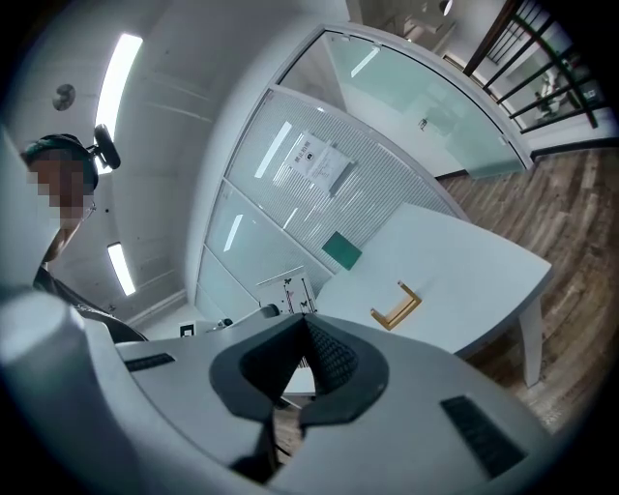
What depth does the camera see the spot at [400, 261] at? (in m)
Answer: 0.47 metres
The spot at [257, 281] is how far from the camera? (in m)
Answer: 1.75 metres
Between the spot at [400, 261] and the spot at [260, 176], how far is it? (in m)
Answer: 1.38 metres
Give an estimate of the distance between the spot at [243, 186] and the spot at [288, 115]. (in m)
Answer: 0.84 metres
